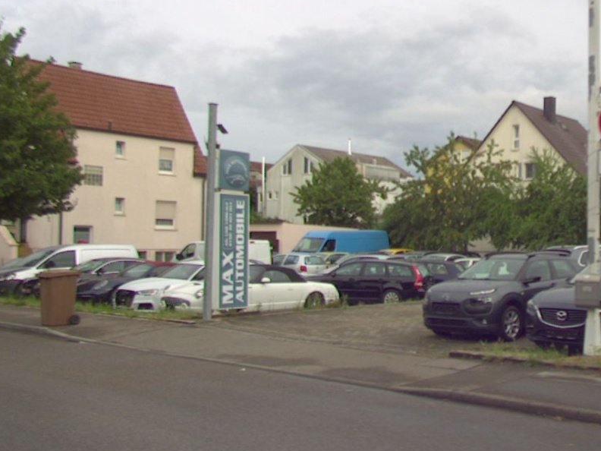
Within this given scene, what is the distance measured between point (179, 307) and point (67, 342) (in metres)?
3.49

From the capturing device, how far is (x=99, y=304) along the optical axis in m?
20.5

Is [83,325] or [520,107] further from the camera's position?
[520,107]

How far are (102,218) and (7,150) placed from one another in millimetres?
17000

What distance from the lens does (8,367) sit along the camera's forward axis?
11284mm

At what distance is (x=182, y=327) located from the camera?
15425 mm

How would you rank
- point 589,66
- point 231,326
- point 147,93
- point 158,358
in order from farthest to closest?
point 147,93
point 231,326
point 158,358
point 589,66

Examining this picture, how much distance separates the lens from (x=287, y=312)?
63.0 ft

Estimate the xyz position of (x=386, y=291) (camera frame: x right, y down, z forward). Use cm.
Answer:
(259, 192, 2256)

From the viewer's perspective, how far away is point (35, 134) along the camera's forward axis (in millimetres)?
24996

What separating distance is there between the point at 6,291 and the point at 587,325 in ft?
56.7

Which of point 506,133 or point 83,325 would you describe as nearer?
point 83,325

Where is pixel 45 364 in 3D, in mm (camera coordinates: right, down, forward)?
(-3524, 1915, 11728)

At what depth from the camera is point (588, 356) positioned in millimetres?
9611

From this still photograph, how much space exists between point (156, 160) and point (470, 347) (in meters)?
32.4

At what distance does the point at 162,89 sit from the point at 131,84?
198 centimetres

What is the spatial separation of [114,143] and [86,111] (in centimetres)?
273

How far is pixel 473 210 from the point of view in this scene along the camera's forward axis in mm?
38094

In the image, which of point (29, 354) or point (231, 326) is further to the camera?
point (231, 326)

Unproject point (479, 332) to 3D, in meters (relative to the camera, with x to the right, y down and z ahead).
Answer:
(2.96, 1.72, 12.27)

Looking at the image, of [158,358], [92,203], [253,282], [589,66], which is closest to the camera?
[589,66]

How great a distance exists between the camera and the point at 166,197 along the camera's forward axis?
4282 cm

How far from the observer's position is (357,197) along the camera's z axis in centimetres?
5531
